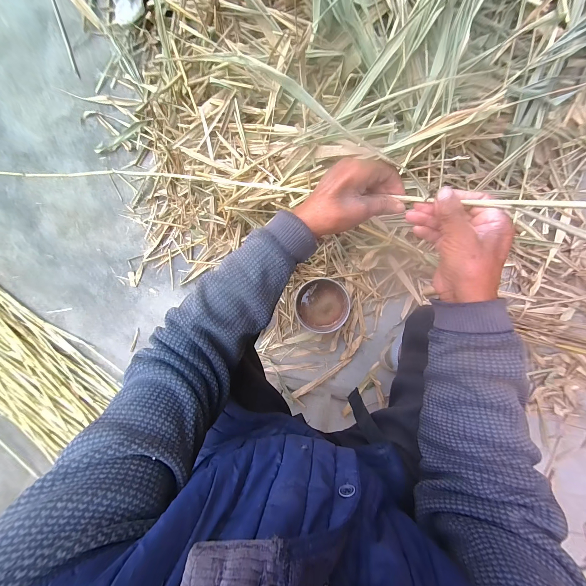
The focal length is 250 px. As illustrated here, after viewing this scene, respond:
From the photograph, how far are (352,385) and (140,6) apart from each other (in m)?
1.313

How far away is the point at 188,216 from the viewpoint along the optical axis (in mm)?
827

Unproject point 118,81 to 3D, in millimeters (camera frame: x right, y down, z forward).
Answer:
(-582, -704, 838)

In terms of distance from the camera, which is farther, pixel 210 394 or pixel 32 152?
pixel 32 152

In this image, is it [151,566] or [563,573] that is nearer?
[151,566]

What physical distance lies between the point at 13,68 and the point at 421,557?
1610 mm

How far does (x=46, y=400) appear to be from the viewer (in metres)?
0.900

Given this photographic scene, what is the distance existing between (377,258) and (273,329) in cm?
39.4

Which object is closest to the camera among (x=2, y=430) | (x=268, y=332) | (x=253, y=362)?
(x=253, y=362)

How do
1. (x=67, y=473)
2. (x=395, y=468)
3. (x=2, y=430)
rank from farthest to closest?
(x=2, y=430), (x=395, y=468), (x=67, y=473)

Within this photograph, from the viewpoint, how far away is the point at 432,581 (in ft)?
0.601

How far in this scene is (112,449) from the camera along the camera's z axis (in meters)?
0.185

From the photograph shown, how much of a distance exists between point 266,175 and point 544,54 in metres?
0.604

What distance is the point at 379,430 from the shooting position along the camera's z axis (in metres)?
0.407

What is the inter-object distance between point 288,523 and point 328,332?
60.2 centimetres

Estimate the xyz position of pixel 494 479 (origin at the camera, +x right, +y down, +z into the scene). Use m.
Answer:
(0.197, 0.182, 0.245)

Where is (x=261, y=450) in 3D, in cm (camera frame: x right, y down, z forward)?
(-3.1, 15.7, 25.1)

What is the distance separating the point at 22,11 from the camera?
2.829 feet

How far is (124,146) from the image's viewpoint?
84.5cm

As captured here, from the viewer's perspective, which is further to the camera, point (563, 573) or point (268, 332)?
point (268, 332)

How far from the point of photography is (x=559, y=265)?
0.655 meters

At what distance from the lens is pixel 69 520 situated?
0.510 ft

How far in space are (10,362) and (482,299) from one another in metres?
1.404
